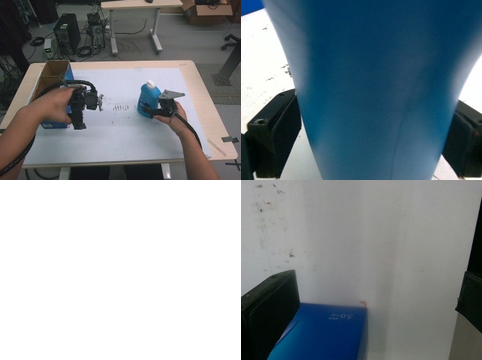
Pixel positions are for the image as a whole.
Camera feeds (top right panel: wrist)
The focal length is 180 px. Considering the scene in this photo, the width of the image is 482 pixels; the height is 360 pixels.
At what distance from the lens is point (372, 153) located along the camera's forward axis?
6.3 centimetres

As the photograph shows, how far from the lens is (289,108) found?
8.0cm

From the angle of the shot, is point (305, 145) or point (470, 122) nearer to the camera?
point (470, 122)

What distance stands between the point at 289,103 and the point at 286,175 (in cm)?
8.2

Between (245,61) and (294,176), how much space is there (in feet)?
0.574

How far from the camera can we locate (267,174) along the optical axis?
0.224 ft

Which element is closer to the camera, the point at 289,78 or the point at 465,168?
the point at 465,168

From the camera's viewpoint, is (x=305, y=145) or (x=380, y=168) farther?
(x=305, y=145)

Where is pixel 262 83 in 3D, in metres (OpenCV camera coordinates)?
(-0.113, -0.007, 0.198)

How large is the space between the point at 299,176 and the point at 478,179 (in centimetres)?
11.8

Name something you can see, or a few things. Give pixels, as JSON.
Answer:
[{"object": "blue bottle", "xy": [377, 73]}]

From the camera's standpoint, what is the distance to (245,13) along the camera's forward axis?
0.325m

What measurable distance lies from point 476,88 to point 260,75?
23.7 centimetres

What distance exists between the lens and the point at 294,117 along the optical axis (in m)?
0.085

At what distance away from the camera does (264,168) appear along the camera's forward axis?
0.067 metres

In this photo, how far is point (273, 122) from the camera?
0.217 ft

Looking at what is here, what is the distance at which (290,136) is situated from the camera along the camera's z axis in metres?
0.081

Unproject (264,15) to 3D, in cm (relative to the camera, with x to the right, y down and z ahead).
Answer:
(-18.0, -13.9, 32.0)
